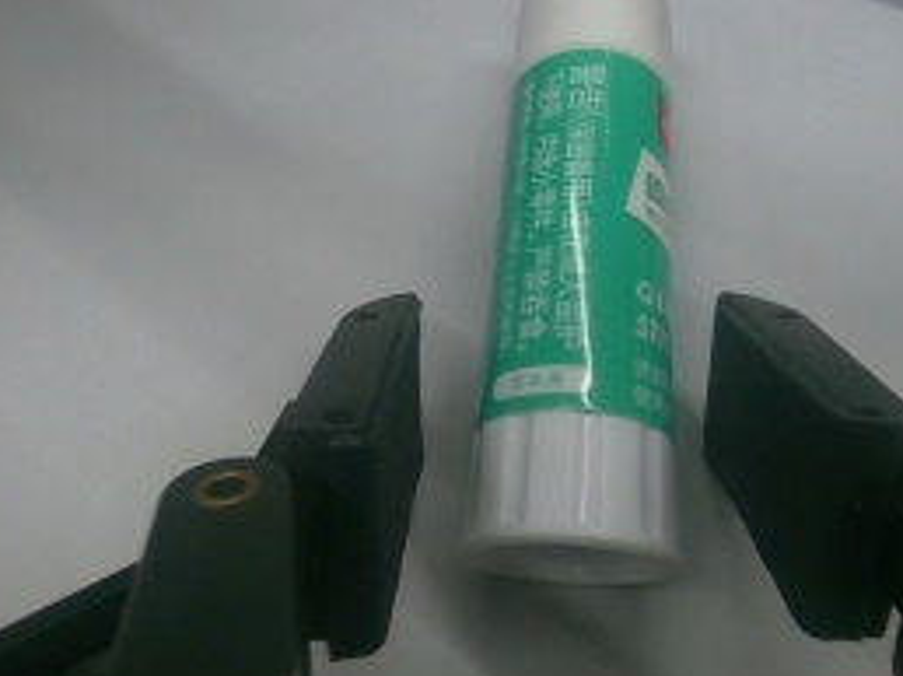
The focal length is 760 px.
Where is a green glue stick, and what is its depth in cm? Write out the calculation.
Pixel: (586, 260)
Opposite edges: (498, 262), (670, 262)
Apparent size = 670 − 498 = 172 px
Actual size ≈ 2.2 cm
Depth = focal length × actual size ÷ apparent size = 760 × 2.2 ÷ 172 = 9.7 cm
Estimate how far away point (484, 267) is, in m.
0.123
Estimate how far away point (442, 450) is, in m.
0.108
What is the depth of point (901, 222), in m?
0.127
